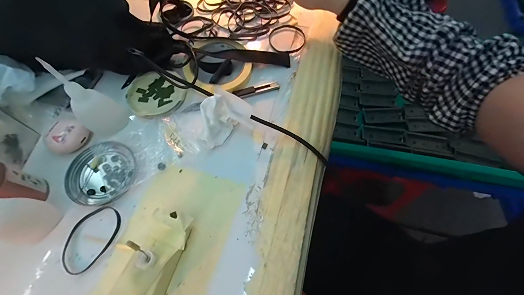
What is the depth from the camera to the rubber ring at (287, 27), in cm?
38.5
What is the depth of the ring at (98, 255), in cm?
25.4
